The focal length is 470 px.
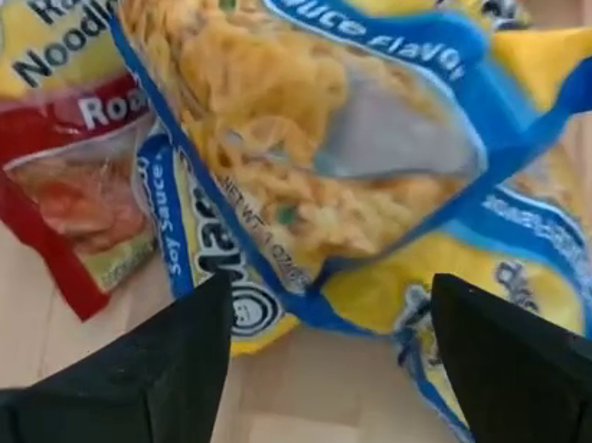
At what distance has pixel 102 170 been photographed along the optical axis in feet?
0.492

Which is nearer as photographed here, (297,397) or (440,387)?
(440,387)

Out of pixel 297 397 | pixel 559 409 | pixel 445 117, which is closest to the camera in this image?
pixel 559 409

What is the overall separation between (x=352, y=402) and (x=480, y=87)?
0.126 m

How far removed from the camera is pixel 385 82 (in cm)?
9.8

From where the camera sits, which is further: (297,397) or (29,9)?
(297,397)

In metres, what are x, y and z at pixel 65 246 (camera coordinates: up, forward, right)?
(-0.009, 0.162, -0.080)

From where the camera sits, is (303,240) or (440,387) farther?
(440,387)

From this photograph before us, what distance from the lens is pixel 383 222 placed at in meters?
0.107

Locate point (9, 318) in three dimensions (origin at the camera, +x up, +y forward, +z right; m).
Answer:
(-0.035, 0.168, -0.104)

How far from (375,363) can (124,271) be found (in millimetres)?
102

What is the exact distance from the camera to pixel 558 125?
107 millimetres

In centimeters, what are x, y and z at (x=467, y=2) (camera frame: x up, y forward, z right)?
(5.3, 11.0, 4.1)

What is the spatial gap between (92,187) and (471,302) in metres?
0.121

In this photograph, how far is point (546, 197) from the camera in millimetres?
132

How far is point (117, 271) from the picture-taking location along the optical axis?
6.70 inches

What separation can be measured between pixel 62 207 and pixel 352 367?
0.120 metres

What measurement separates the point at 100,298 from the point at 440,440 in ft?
0.456

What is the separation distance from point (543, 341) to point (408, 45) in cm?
6.6

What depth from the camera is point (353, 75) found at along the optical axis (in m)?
0.098

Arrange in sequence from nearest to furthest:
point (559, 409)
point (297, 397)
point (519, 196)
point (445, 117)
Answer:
point (559, 409) → point (445, 117) → point (519, 196) → point (297, 397)

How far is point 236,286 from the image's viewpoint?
142 millimetres

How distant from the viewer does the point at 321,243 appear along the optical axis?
0.353ft
